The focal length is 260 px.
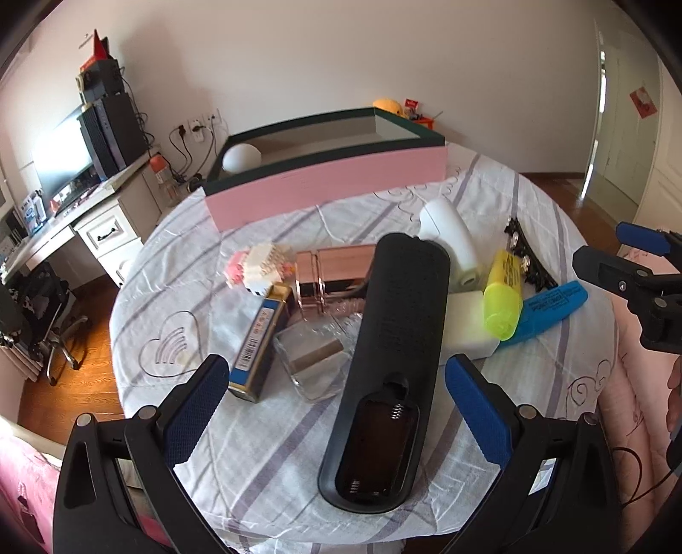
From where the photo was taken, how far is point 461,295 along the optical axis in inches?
5.82

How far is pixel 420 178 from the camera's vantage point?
28.6cm

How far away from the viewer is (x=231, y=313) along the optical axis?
0.185 m

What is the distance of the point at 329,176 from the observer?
0.263 m

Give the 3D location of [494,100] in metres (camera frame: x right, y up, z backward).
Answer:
(1.077, 1.217, -1.216)

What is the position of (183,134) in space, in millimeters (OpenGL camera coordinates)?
(-783, 751, -1033)

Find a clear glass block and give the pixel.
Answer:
(316,362)

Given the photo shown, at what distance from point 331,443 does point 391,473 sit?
0.030 meters

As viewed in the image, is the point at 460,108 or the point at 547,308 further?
the point at 460,108

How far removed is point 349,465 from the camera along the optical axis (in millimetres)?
91

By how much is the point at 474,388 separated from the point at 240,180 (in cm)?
26.2

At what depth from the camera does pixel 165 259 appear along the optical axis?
24.8cm

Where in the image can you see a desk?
[99, 209]

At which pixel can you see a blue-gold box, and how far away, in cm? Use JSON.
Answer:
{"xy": [262, 344], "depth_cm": 14.4}

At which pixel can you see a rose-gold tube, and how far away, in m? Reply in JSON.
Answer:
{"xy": [328, 277], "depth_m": 0.149}

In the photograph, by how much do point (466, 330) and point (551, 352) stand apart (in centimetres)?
7.1

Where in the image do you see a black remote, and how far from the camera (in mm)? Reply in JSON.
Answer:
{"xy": [391, 350], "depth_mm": 114}

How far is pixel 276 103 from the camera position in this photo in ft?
3.539

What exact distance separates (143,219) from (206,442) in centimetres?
109.9

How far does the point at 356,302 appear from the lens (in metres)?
0.154

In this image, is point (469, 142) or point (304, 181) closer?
point (304, 181)
